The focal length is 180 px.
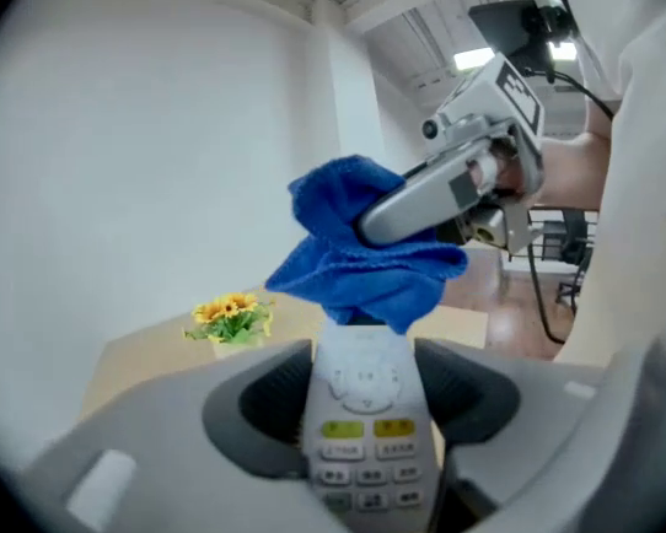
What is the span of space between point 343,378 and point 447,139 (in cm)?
17.7

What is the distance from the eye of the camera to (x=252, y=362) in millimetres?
80

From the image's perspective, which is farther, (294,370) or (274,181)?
(274,181)

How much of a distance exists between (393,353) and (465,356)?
0.04 metres

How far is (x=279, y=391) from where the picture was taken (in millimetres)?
80

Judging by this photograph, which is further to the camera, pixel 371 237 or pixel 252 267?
pixel 252 267

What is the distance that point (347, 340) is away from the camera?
11.2cm

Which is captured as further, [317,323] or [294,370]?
[317,323]

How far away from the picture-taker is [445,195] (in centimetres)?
8.4

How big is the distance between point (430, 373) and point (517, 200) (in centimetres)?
13.8

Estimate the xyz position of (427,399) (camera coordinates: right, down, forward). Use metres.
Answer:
(0.051, 0.076, 0.086)

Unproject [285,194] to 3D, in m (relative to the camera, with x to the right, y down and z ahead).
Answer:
(-0.248, -0.366, 0.900)

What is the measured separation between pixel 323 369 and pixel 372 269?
0.211 feet

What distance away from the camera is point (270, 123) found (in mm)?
762

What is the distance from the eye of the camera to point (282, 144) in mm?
828

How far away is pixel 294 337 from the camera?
1.488ft

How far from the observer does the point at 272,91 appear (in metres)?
0.71
